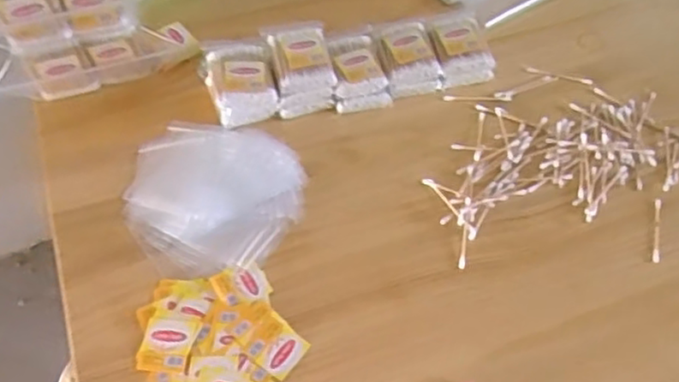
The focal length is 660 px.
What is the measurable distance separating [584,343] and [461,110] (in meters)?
0.27

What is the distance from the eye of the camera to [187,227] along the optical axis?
607 millimetres

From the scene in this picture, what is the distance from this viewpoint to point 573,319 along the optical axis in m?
0.56

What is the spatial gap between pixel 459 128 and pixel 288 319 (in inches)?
10.47

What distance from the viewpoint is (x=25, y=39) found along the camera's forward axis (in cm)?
63.8

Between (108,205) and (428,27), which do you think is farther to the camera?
(428,27)

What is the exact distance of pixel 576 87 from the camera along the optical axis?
714 millimetres

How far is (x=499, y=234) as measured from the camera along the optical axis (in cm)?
60.9

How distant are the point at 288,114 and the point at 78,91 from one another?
0.22 metres

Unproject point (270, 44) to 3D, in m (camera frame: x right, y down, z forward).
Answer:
(-0.070, -0.148, 0.684)

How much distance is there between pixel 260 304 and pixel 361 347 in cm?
9.4

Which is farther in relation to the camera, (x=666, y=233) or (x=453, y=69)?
(x=453, y=69)

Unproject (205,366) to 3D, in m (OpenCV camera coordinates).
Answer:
(-0.108, 0.141, 0.540)

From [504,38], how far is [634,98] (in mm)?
157

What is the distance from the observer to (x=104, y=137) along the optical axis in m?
0.68

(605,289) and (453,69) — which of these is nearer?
(605,289)

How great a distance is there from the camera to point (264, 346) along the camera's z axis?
1.804 feet

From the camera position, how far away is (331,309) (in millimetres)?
573

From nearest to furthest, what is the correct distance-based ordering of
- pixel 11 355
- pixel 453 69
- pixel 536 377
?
pixel 536 377
pixel 453 69
pixel 11 355

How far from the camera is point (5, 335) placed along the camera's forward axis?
1.12 metres

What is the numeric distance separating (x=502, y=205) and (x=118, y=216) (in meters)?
0.36

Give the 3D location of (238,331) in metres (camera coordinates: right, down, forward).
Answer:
(-0.084, 0.117, 0.555)

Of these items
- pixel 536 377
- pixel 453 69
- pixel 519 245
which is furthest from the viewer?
pixel 453 69
